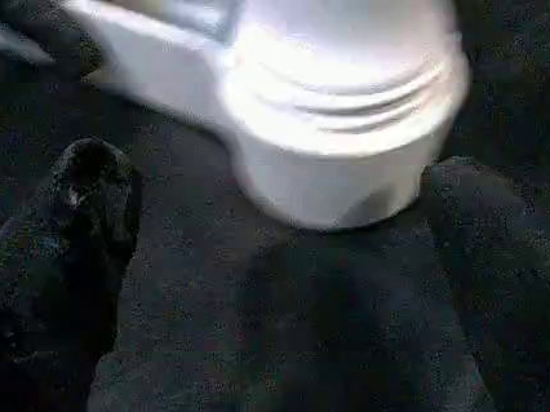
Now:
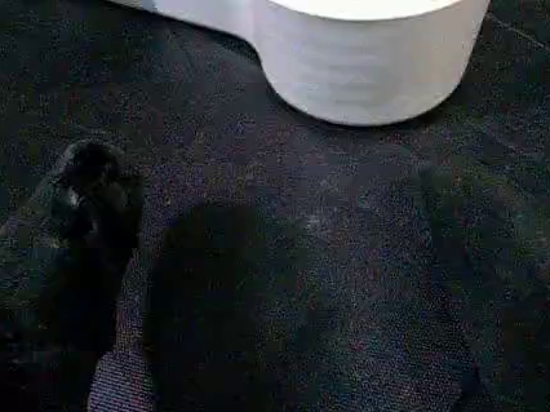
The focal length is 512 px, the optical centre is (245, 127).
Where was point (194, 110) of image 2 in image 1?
[173, 201]
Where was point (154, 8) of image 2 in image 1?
[138, 99]
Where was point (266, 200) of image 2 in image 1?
[238, 294]
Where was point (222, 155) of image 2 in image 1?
[198, 247]
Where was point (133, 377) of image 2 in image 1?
out of view
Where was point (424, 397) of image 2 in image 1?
out of view
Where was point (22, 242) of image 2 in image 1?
on the gripper
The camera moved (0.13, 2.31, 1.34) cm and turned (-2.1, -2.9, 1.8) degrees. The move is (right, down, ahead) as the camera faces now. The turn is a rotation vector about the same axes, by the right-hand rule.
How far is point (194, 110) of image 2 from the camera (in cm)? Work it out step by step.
In image 1: (173, 201)
Lens distortion: small
Without the rotation = (173, 201) rotated by (2.1, 2.9, -1.8) degrees = (202, 183)
Parallax in y = 183 - 110 = 73 px
Pixels from centre = 183 - 127 = 56 px
Depth = (focal length * move down - pixels from centre * move ahead) / parallax = (512 * 2.31 - 56 * 1.34) / 73 = (1182.72 - 75.04) / 73 = 1107.68 / 73 = 15.2 cm
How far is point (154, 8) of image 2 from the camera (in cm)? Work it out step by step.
In image 1: (138, 99)
Lens distortion: small
Without the rotation = (138, 99) rotated by (2.1, 2.9, -1.8) degrees = (163, 83)
Parallax in y = 83 - 8 = 75 px
Pixels from centre = 83 - 127 = -44 px
Depth = (focal length * move down - pixels from centre * move ahead) / parallax = (512 * 2.31 - (-44) * 1.34) / 75 = (1182.72 - (-58.96)) / 75 = 1241.68 / 75 = 16.6 cm
